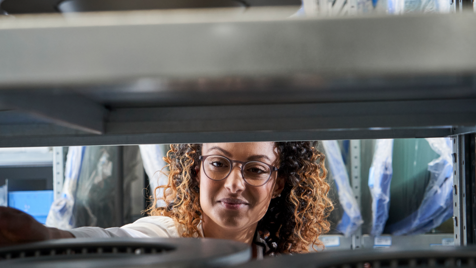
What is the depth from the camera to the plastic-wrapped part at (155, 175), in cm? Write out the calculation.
Opposite edges: (151, 144), (158, 206)
Physical span across the line of sight: about 34.5 cm
Span in the image = sqrt((158 - 151)^2 + (206 - 144)^2) = 62 px
Focal length: about 480 px
Depth = focal length * physical span / span in the image = 480 * 34.5 / 62 = 267.1 cm
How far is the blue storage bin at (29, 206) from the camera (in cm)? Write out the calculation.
Opposite edges: (8, 201), (53, 201)
Physical span across the line of sight: about 27.8 cm
Span in the image = 53 - 8 = 45 px
Depth = focal length * physical span / span in the image = 480 * 27.8 / 45 = 296.5 cm
